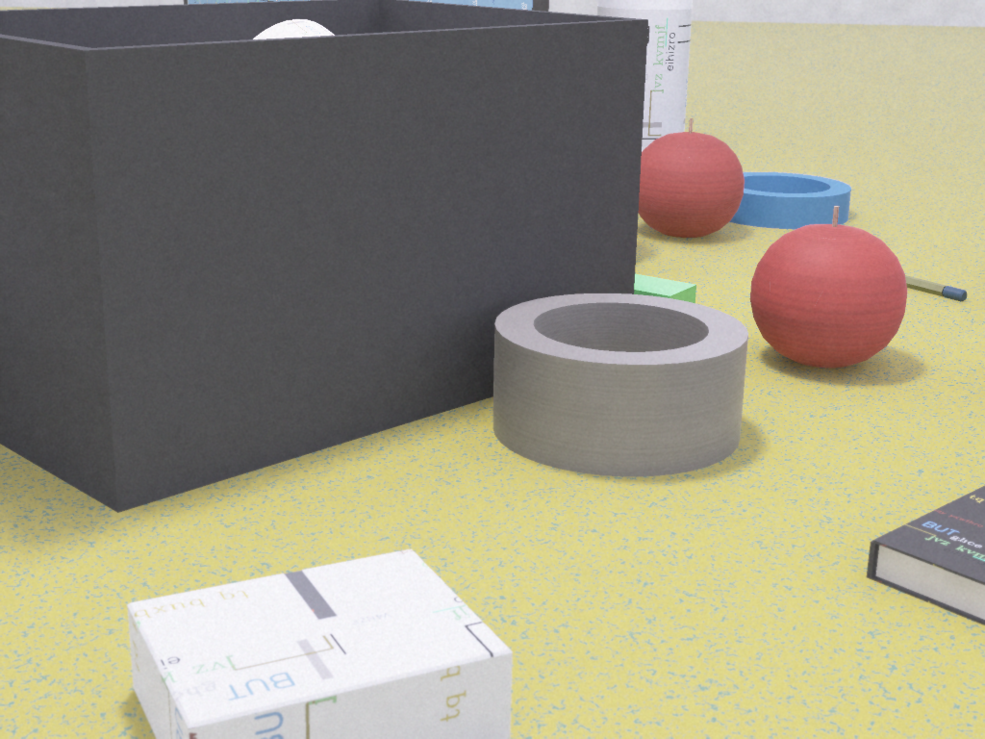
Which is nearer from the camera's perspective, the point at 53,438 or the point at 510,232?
the point at 53,438

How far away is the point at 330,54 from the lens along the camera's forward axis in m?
0.535

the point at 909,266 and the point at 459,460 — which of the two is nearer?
the point at 459,460

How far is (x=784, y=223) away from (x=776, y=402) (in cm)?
39.9

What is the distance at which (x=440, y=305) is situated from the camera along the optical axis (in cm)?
61.0

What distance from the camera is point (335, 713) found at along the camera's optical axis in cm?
34.9

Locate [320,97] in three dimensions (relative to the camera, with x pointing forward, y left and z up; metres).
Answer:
(0.537, 0.067, 0.106)

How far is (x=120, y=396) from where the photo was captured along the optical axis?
50.5cm

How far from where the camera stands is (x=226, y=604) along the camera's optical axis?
1.278 feet

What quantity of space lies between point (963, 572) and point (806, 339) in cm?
23.8

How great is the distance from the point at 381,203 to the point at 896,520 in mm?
242

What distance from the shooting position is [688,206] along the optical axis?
946 millimetres

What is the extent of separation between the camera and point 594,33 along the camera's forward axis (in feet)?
2.099

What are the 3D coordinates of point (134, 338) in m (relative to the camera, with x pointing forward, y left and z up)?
(0.503, 0.131, 0.011)

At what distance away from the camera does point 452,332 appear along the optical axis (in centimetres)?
62.0

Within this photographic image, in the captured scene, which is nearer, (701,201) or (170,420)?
(170,420)

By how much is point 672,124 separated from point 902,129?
536 millimetres
